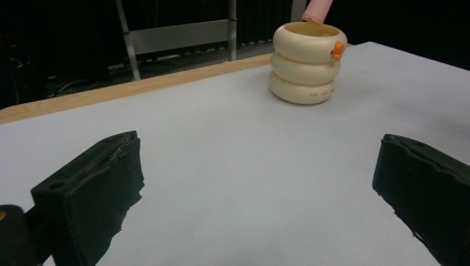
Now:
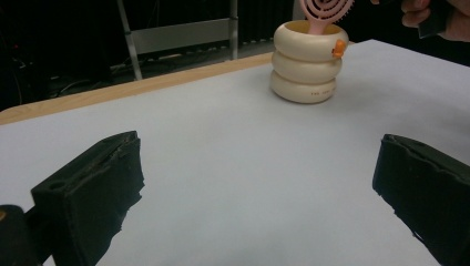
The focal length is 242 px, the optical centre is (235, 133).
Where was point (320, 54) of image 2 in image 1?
[319, 56]
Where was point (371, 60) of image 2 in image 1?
[369, 62]
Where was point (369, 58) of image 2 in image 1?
[367, 60]
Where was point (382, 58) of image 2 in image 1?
[380, 60]
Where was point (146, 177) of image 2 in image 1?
[146, 177]
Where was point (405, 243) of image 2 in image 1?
[403, 242]
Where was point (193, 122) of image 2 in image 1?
[192, 122]
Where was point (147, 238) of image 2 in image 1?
[147, 238]
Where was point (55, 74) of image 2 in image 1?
[53, 74]
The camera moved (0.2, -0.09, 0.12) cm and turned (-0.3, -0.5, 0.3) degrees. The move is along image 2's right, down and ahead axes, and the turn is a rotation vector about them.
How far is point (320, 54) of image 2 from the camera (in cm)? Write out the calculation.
Same point in image 1: (319, 56)
Lens distortion: small
Without the rotation = (319, 56) rotated by (0.3, 0.5, -0.3) degrees = (321, 54)
Disparity in x = 321 - 320 = 1 px, too small to triangulate
Estimated depth: about 31.0 cm
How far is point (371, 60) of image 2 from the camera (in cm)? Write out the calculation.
Same point in image 1: (369, 62)
Lens distortion: small
Without the rotation = (369, 62) rotated by (0.3, 0.5, -0.3) degrees = (372, 60)
Disparity in x = 372 - 371 = 1 px, too small to triangulate
Estimated depth: about 50.8 cm
